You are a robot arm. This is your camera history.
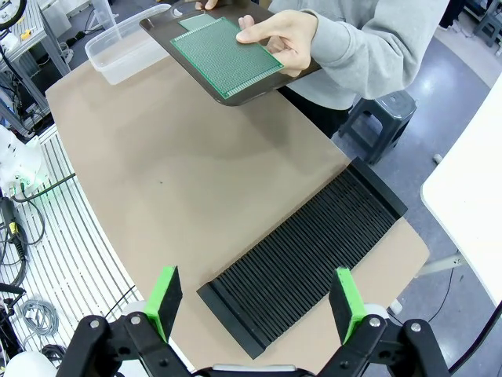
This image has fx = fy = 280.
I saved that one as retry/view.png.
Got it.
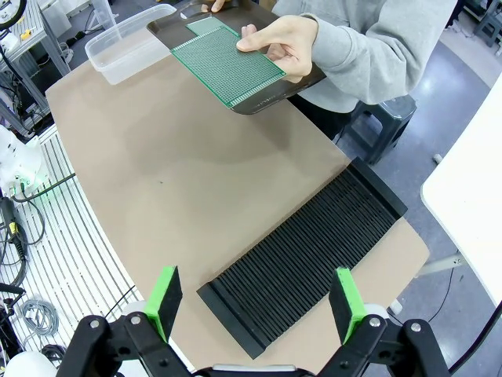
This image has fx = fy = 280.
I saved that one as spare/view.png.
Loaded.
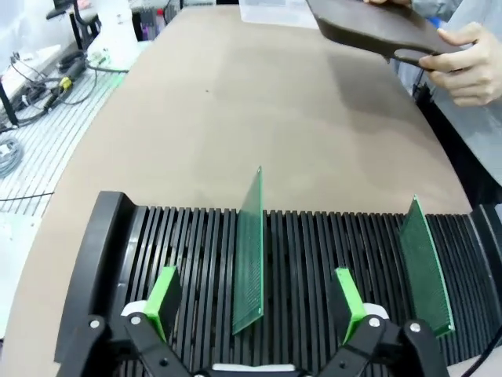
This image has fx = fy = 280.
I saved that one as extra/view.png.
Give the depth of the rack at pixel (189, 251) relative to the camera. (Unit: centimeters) 26.0
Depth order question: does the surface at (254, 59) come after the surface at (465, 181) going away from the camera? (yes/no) yes
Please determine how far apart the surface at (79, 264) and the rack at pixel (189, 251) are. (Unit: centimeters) 10.7
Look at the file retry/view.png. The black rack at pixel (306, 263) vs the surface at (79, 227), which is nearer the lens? black rack at pixel (306, 263)
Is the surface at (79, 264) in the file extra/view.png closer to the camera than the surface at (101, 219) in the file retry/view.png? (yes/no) yes
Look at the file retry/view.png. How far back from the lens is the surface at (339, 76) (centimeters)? 43.7
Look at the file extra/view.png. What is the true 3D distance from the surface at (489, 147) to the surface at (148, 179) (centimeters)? 55.3
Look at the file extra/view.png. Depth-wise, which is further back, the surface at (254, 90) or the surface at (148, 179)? surface at (254, 90)
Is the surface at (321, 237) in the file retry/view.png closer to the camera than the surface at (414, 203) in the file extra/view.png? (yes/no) no
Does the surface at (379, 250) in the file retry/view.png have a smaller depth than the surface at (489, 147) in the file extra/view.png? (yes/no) no
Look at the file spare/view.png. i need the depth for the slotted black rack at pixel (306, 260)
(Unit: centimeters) 58.5
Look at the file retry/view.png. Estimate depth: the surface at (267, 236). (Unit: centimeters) 60.1
